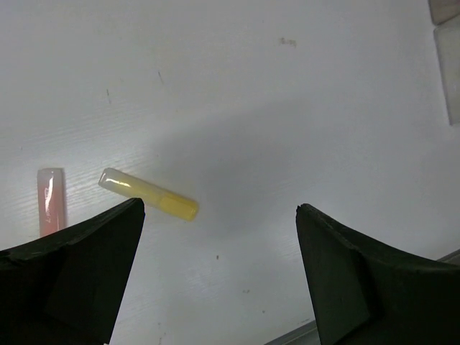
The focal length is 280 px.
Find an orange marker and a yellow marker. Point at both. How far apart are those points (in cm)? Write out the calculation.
Orange marker: pixel (51, 200), depth ≈ 31.4 cm
Yellow marker: pixel (149, 193), depth ≈ 33.1 cm
Difference in the image plane ≈ 10.6 cm
Depth difference = 33.1 - 31.4 = 1.7 cm
Total distance = √(difference in the image plane² + depth difference²) = √(10.6² + 1.7²) = 10.7 cm
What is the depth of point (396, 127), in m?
0.423
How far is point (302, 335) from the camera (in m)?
0.402
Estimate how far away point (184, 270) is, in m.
0.357
